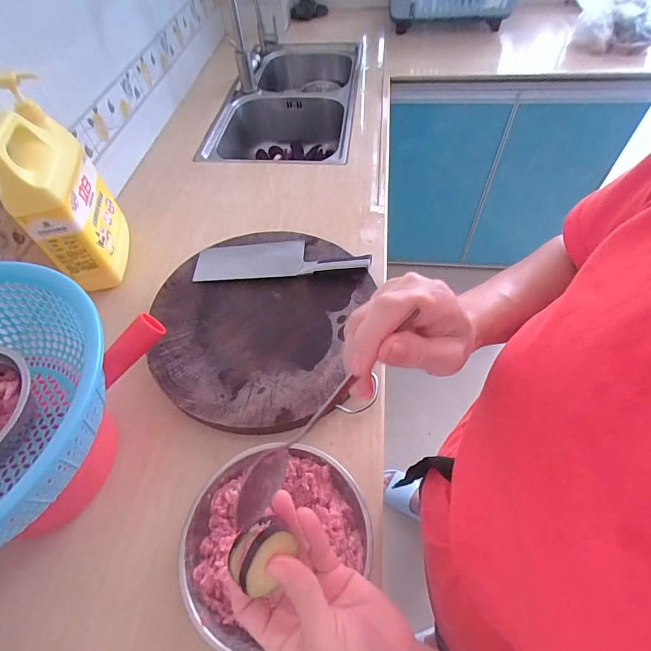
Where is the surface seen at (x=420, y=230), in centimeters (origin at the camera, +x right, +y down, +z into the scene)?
(37.5, -37.5, 146.6)

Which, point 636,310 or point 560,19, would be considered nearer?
point 636,310

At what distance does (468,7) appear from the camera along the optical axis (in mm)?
1097

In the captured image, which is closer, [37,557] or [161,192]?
[37,557]

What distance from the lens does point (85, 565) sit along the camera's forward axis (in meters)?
0.43

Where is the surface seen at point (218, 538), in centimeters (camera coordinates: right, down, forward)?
(-11.9, 23.6, 41.2)

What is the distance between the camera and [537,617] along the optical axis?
0.22m

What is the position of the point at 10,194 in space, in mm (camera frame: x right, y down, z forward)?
(-416, -172, 491)

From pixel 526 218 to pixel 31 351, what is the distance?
1.60 meters

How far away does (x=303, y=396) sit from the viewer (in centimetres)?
49.4

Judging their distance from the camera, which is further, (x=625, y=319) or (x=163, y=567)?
(x=163, y=567)

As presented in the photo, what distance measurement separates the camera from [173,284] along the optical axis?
622 mm

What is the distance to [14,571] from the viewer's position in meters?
0.42

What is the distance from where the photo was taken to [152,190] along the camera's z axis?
828mm

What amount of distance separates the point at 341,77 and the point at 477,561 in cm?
142.6

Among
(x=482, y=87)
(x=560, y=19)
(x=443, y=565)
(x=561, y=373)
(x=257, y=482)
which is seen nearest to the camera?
(x=561, y=373)

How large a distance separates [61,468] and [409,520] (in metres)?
1.03

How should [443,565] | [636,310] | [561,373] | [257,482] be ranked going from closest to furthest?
[636,310]
[561,373]
[257,482]
[443,565]

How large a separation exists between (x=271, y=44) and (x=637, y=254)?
1.51 meters

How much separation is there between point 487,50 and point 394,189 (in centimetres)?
49.2

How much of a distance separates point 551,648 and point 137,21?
52.58 inches

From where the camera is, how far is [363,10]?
1396 millimetres

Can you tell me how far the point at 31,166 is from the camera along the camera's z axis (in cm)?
50.3
